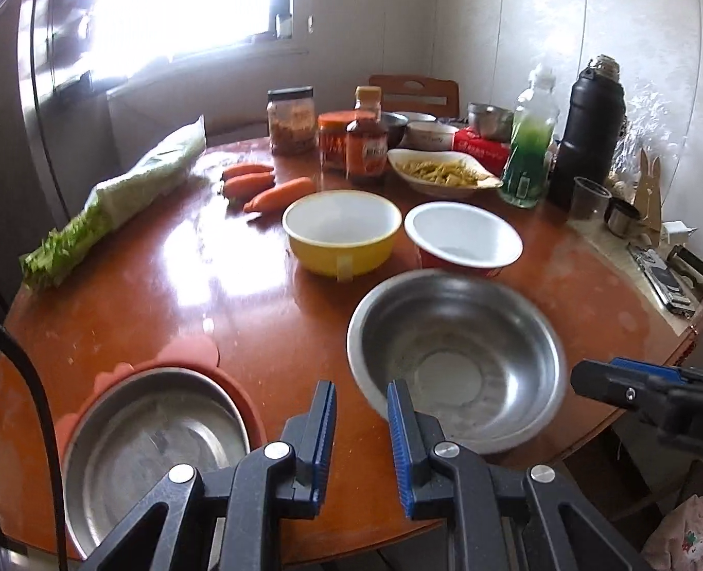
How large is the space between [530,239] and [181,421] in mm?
421

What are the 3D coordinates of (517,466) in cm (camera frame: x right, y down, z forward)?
(10.7, 11.6, 15.9)

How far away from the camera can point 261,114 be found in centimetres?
124.0

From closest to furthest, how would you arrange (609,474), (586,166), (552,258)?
1. (552,258)
2. (586,166)
3. (609,474)

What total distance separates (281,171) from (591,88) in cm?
54.4

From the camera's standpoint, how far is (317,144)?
2.127 feet

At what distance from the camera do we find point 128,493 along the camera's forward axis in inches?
4.83

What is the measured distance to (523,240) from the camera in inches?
14.29

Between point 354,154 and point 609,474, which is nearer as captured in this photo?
point 354,154

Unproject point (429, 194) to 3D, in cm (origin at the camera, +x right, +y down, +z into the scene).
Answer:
(11.2, -13.4, 43.8)

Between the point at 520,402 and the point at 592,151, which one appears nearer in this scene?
the point at 520,402

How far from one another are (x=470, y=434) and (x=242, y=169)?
1.588 feet

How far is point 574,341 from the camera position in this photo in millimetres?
237

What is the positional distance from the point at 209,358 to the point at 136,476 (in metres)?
0.093

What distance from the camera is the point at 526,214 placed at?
420 mm

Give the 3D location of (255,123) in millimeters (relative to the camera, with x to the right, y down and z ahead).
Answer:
(-441, -739, 1257)

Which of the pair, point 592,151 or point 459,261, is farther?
point 592,151

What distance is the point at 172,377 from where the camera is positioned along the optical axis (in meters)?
0.169

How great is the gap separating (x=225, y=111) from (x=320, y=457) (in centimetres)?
147.9

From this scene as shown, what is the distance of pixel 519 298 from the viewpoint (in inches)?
8.56

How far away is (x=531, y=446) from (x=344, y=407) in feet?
0.438

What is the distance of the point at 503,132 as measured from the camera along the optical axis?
0.464 meters

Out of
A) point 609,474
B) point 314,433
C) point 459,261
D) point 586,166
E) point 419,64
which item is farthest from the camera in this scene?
point 419,64
